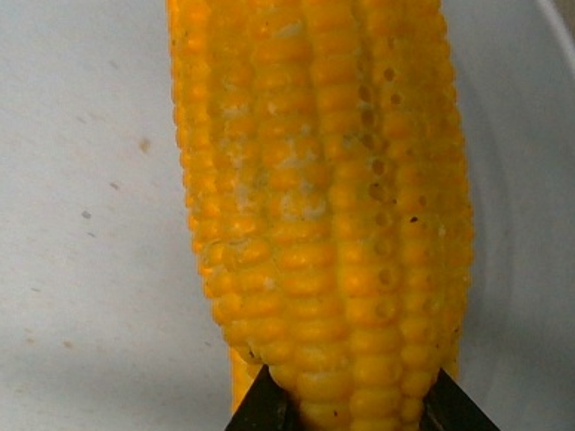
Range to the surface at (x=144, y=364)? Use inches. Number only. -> 5.8
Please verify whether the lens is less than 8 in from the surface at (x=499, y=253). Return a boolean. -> True
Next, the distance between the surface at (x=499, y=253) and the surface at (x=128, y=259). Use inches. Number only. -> 3.7
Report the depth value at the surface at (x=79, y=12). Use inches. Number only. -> 5.9
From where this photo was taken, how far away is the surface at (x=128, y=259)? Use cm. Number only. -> 14.9
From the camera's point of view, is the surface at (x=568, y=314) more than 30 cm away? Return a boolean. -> False
